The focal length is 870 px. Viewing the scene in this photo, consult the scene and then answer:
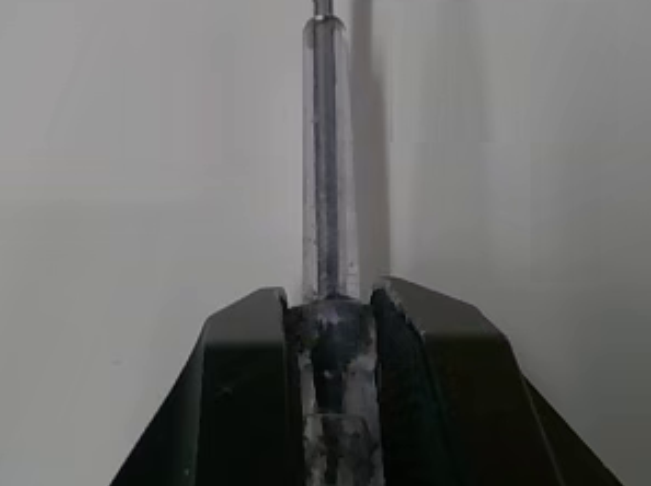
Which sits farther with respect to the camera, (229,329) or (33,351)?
(33,351)

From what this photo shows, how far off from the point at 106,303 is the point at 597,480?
7.1cm

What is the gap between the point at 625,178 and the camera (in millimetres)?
124

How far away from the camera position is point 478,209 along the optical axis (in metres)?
0.12

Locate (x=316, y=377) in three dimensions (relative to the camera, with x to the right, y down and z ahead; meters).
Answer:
(-0.001, 0.014, 0.093)

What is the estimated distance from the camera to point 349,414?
0.09m

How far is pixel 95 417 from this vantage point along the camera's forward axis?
11.0 centimetres

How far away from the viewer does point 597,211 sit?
12.2 centimetres

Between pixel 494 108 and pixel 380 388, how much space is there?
0.06m

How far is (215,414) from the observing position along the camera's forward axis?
0.07m

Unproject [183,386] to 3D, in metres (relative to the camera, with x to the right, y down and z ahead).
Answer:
(-0.012, 0.012, 0.075)

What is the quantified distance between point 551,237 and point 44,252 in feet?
0.23

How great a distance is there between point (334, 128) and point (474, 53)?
0.03 metres

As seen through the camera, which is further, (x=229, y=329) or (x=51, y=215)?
(x=51, y=215)

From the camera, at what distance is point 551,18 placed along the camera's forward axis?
13.6 cm

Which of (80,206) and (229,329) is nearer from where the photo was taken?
(229,329)

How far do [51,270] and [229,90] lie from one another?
1.48 inches

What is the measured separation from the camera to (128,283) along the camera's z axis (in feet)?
0.38

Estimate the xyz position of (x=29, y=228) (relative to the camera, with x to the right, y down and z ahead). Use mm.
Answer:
(-42, -2, 120)

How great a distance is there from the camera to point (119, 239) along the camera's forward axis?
0.12 metres
